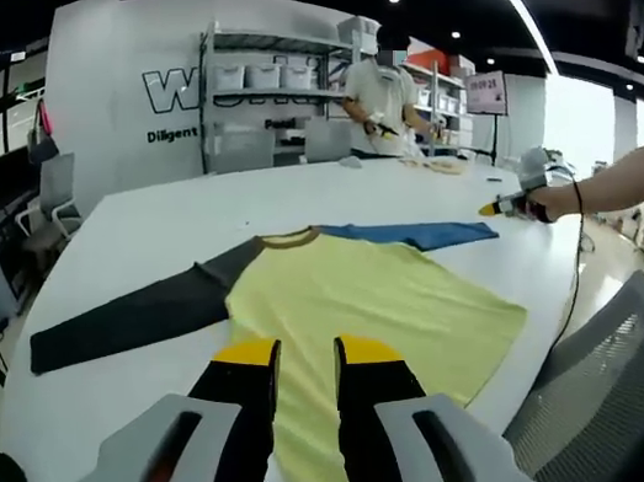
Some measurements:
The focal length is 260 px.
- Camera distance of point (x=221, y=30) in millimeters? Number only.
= 1472
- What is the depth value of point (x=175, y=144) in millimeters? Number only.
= 2179
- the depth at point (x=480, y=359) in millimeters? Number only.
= 238
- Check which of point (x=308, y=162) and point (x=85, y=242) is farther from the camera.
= point (x=308, y=162)
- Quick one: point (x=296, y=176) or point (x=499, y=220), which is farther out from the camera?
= point (x=296, y=176)
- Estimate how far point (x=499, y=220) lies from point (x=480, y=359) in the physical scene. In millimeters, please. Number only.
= 547
